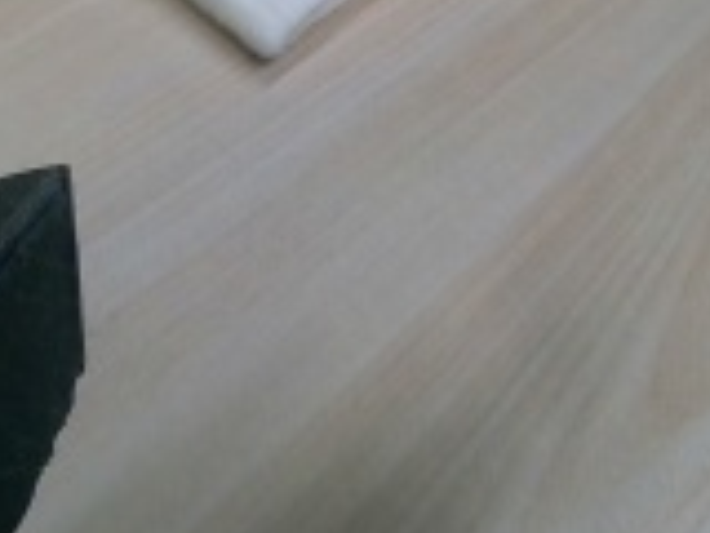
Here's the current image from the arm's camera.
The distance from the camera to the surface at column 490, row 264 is 0.158 m.
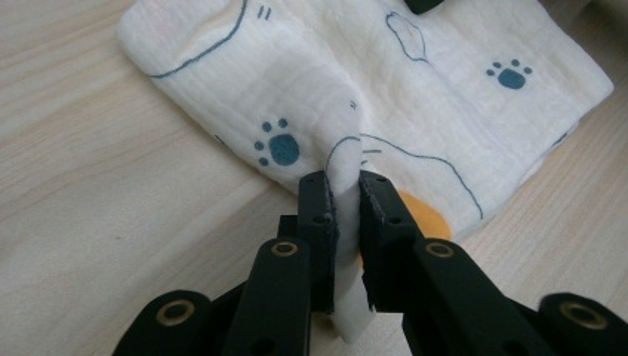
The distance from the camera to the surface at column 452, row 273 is 0.061 m.
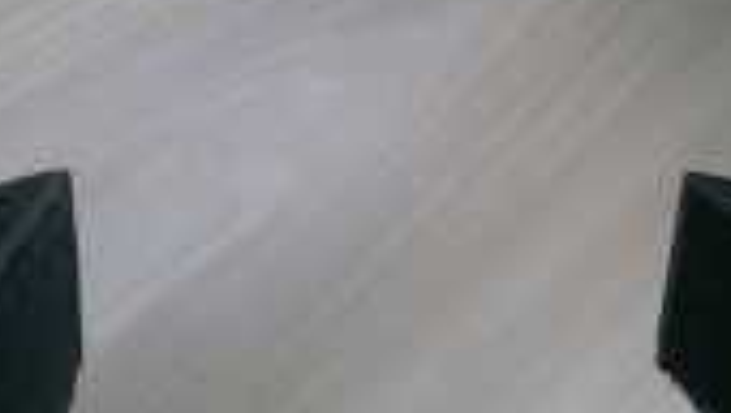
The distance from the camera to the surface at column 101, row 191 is 0.229 m.
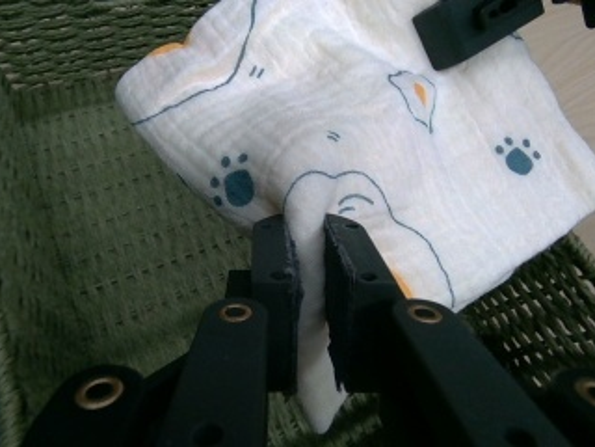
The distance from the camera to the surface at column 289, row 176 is 0.101 m.
